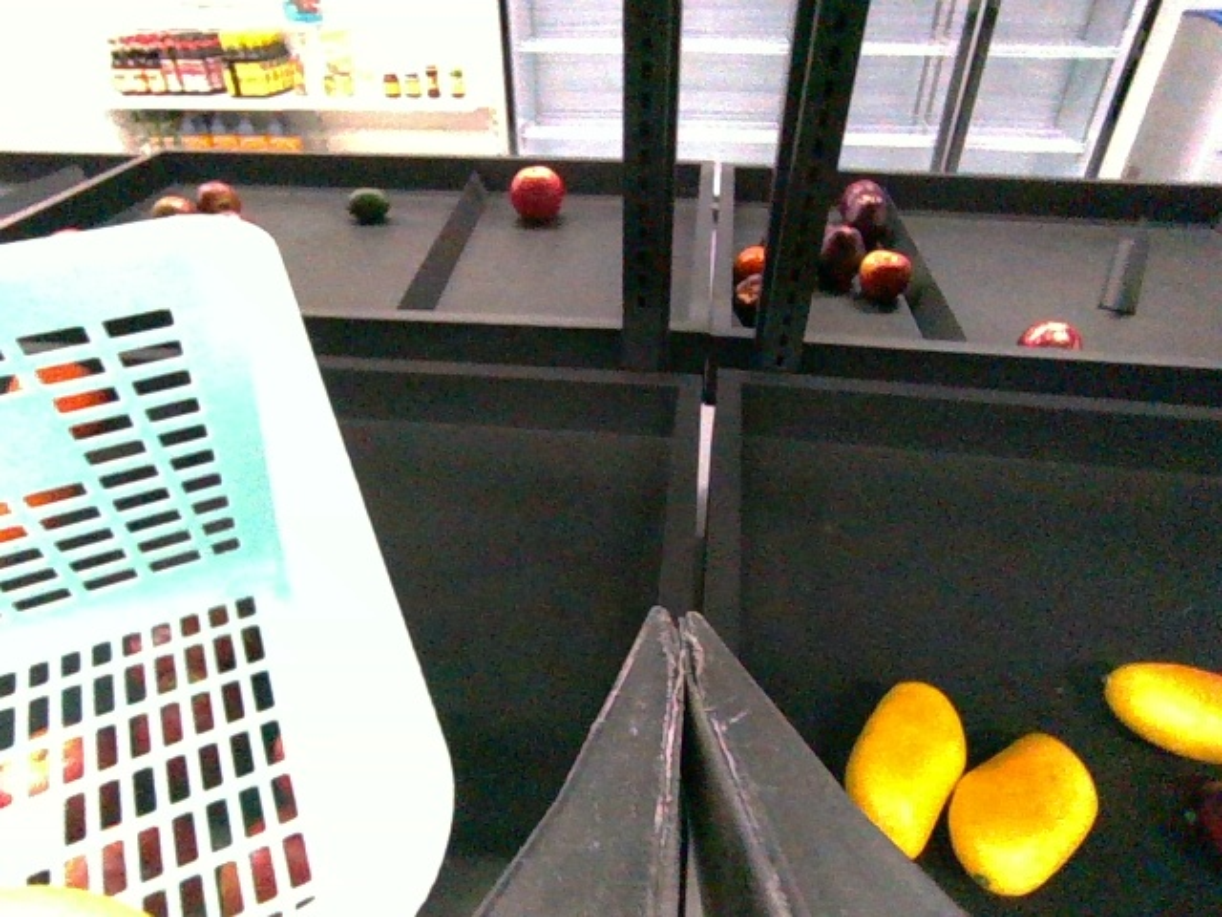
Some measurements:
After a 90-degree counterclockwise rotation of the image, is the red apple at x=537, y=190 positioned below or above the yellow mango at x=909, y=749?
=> below
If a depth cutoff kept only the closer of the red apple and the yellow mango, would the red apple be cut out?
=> yes
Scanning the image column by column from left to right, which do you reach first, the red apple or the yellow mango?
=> the red apple
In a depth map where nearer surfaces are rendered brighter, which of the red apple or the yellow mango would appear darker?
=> the red apple
